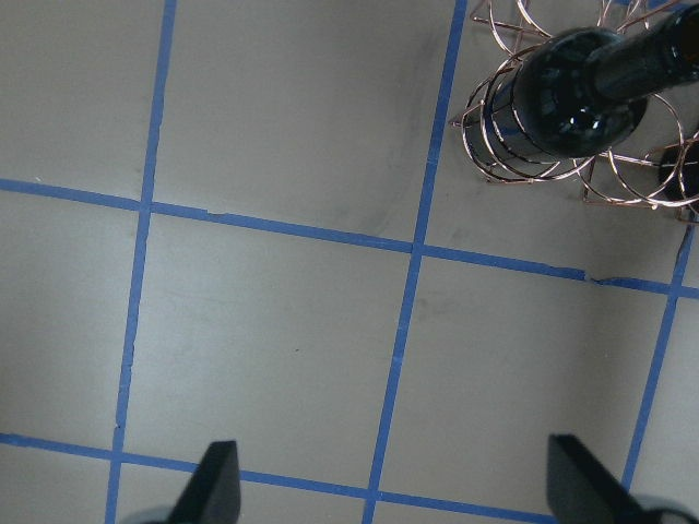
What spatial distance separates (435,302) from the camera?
0.459 meters

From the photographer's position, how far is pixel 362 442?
1.561 feet

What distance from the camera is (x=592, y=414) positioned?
0.473m

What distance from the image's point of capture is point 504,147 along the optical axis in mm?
365

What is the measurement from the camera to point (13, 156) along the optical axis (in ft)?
1.449

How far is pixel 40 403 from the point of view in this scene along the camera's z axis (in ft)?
1.543

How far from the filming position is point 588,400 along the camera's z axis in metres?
0.471

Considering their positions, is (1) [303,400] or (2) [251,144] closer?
(2) [251,144]

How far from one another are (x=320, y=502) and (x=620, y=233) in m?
0.375

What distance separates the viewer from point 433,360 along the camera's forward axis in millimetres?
466

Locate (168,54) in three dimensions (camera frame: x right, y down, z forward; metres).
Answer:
(-0.160, -0.175, 0.431)

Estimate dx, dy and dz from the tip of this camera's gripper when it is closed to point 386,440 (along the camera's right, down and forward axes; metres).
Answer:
(0.017, 0.111, 0.316)

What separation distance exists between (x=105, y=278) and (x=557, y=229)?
409mm

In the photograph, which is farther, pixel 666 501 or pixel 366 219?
pixel 666 501

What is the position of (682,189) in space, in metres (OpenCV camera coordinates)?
(0.260, -0.055, 0.400)

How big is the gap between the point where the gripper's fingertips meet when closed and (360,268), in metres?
0.300

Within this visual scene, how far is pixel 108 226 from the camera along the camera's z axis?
0.450 metres

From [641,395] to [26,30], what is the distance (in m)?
0.639

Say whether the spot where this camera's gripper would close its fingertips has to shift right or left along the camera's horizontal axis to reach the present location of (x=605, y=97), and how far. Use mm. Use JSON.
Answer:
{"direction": "right", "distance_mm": 114}

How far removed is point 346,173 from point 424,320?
150mm

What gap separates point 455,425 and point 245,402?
198 mm

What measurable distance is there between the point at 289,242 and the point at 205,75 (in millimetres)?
160

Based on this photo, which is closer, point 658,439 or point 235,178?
point 235,178

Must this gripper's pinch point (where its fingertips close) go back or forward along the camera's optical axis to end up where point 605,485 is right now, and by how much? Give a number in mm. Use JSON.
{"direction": "back", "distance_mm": 44}

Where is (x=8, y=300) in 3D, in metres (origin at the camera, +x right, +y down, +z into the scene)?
(-0.317, 0.038, 0.458)
